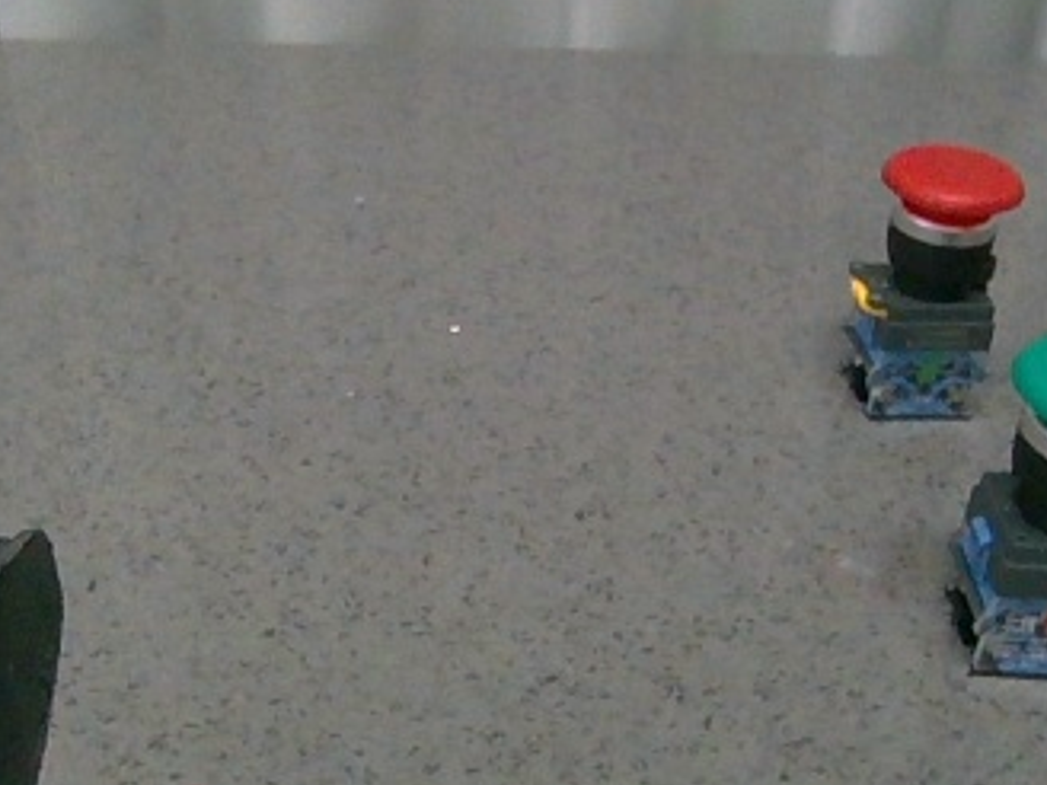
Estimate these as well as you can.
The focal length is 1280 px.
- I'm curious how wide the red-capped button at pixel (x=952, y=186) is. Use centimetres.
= 3.6
